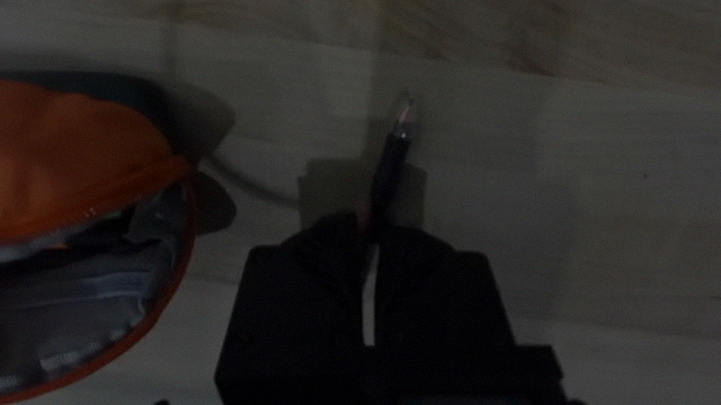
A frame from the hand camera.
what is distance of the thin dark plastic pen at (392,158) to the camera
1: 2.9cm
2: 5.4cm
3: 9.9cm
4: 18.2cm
4

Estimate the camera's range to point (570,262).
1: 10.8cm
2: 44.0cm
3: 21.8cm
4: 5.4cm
3

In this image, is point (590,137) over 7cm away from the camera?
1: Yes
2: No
1

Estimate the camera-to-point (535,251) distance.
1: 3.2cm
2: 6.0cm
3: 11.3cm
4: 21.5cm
4

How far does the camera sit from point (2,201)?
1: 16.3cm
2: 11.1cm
2

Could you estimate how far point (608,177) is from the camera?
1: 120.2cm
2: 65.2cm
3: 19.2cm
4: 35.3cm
3

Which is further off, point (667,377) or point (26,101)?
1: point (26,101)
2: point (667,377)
2

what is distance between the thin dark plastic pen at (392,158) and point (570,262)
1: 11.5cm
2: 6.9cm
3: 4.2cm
1

